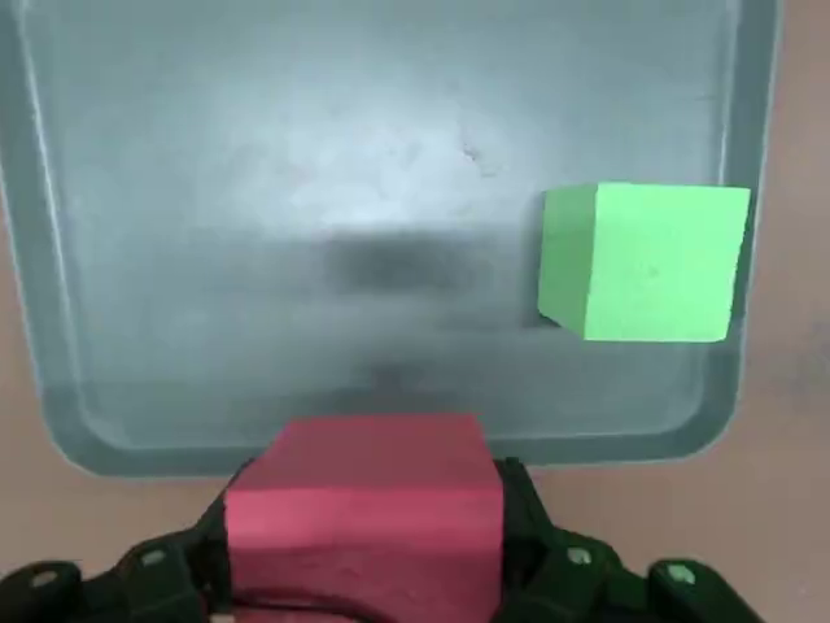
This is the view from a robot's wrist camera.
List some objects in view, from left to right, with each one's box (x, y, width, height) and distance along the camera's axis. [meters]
1. gray metal tray: [0, 0, 778, 475], 0.243 m
2. green block: [538, 183, 213, 160], 0.191 m

